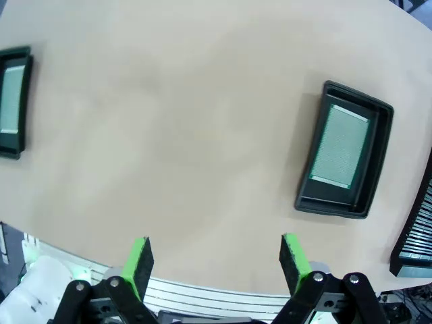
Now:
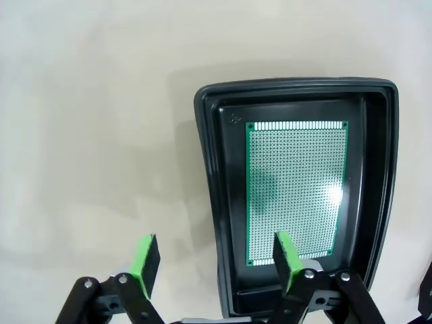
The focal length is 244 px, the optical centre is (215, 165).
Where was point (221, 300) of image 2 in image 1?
[298, 191]
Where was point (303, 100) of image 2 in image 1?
[353, 104]
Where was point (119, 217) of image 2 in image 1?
[253, 129]
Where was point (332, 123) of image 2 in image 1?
[363, 118]
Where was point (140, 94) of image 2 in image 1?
[289, 74]
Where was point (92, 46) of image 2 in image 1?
[272, 40]
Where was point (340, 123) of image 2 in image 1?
[366, 119]
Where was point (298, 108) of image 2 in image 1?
[350, 107]
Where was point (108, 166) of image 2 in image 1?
[260, 100]
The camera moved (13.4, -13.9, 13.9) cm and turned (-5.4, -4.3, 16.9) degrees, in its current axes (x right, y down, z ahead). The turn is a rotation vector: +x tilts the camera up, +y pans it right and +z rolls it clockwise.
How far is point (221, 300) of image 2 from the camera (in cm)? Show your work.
Match in image 1: (298, 191)
Lens distortion: too large to triangulate
Depth ≈ 17.3 cm
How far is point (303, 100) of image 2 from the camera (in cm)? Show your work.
Match in image 1: (353, 104)
Lens distortion: too large to triangulate
Depth ≈ 15.8 cm
